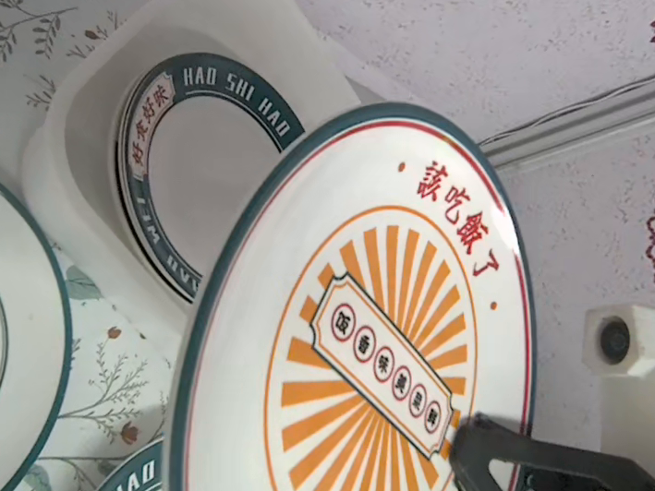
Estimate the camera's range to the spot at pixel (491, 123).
I'd estimate 79.7 cm.
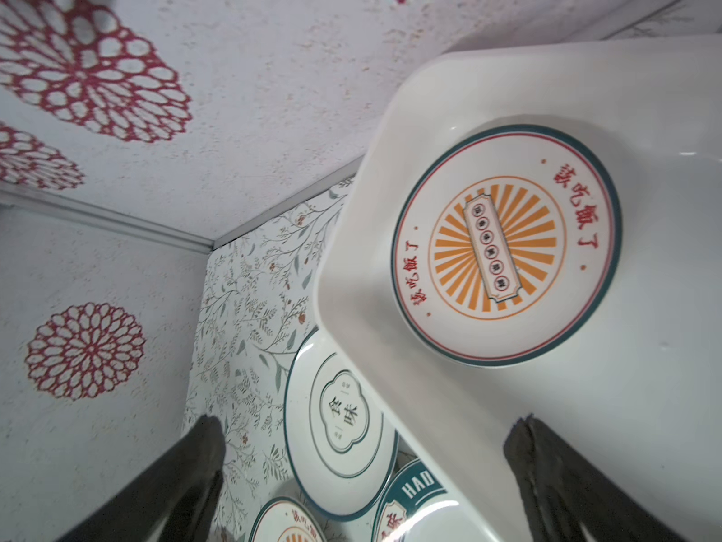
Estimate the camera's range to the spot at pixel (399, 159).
I'd estimate 29.7 cm.
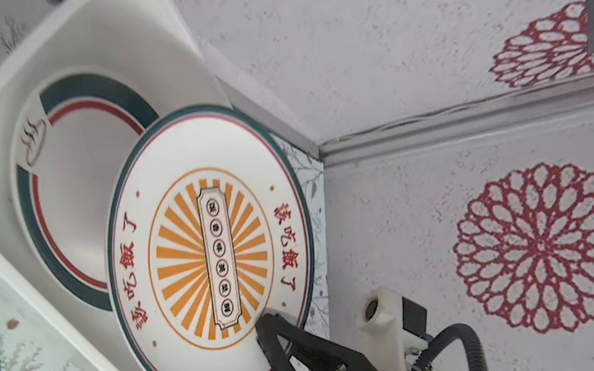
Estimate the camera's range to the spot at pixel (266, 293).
I'd estimate 31.9 cm.
